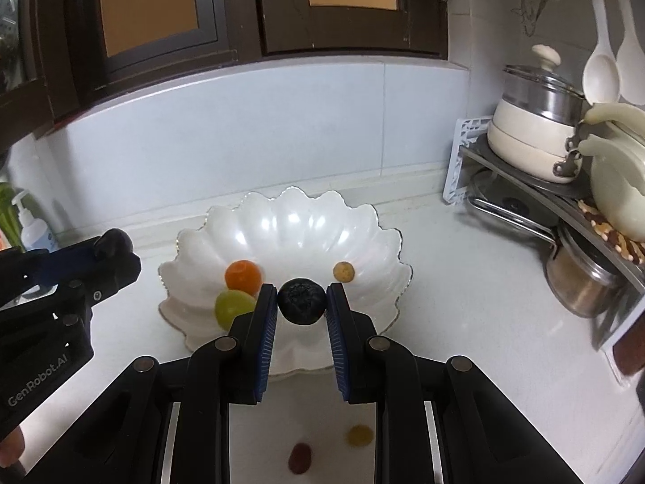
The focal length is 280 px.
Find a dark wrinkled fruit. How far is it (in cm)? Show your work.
Position in the image: (300, 297)
Endpoints: (280, 289), (322, 314)
Size in pixels = sqrt((322 - 280)^2 + (314 - 289)^2) = 49 px
Physical size: about 2.2 cm
Distance = focal length * physical size / size in pixels = 280 * 2.2 / 49 = 12.6 cm
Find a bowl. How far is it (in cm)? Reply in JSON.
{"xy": [293, 235], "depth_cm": 40.4}
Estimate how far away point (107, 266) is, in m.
0.12
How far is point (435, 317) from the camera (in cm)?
28.6
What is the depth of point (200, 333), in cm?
25.4
